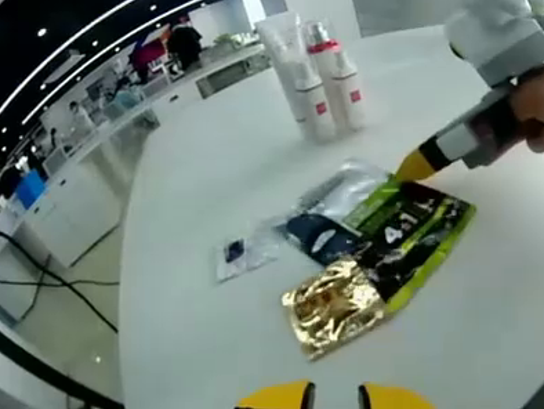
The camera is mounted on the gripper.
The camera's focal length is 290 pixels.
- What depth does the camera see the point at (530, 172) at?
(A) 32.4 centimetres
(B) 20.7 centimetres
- B
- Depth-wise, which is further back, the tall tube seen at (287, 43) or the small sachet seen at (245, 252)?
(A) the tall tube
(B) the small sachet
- A
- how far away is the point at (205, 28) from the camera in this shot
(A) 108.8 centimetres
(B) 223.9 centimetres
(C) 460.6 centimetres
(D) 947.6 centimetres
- C
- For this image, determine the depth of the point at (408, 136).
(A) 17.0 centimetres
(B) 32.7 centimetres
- B
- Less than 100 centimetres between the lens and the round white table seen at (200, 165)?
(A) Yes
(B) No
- A
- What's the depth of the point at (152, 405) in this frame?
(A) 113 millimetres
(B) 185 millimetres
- B
